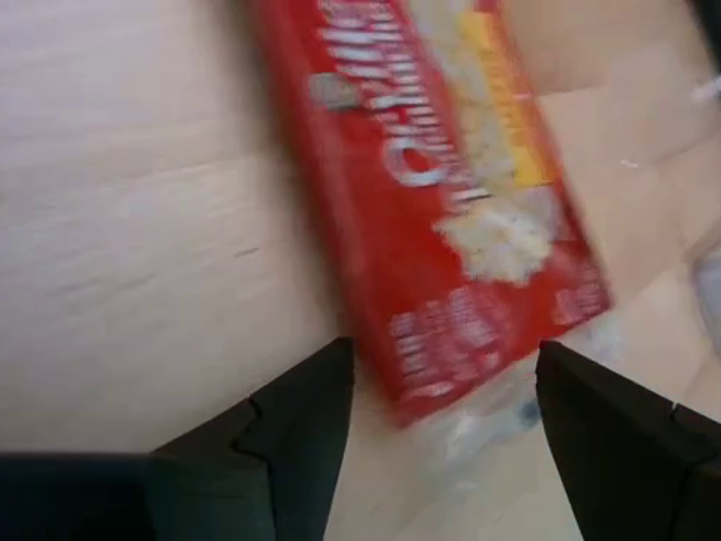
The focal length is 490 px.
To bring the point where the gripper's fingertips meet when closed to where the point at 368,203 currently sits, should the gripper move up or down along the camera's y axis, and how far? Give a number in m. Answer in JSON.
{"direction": "up", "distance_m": 0.035}

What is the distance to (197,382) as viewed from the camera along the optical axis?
3.18 inches

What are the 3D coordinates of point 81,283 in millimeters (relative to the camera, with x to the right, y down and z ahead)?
(-42, 2, 76)

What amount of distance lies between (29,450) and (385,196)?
0.253 feet

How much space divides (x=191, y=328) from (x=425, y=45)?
97 millimetres

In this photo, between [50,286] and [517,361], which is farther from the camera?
[517,361]

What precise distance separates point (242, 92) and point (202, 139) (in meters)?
0.01

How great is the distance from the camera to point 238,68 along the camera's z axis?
101 mm

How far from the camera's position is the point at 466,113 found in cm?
13.4

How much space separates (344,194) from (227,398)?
0.05m

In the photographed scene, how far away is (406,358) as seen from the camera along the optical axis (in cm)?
10.2

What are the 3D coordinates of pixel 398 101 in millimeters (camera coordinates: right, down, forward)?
(10, -42, 120)

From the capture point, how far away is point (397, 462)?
100 millimetres

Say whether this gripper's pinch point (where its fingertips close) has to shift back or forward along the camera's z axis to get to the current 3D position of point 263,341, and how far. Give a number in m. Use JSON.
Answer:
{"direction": "back", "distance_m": 0.017}

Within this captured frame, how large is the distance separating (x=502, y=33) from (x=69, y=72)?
129 mm

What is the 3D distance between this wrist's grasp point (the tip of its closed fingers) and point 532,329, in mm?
33

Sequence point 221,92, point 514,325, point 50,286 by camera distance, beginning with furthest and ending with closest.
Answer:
point 514,325, point 221,92, point 50,286

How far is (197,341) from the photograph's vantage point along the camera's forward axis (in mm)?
83

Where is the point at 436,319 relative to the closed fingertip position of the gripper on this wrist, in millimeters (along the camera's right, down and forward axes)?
(-2, -9, 0)

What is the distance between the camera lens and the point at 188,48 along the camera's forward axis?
0.10m

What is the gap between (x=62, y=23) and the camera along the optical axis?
0.08 metres

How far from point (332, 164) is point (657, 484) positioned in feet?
0.26

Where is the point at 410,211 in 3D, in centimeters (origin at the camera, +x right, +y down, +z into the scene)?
(1.2, -1.4, 11.3)

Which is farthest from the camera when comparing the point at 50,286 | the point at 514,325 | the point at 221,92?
the point at 514,325

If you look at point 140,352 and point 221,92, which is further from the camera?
point 221,92

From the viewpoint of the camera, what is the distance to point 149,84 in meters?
0.09

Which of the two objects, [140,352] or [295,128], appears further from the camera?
[295,128]
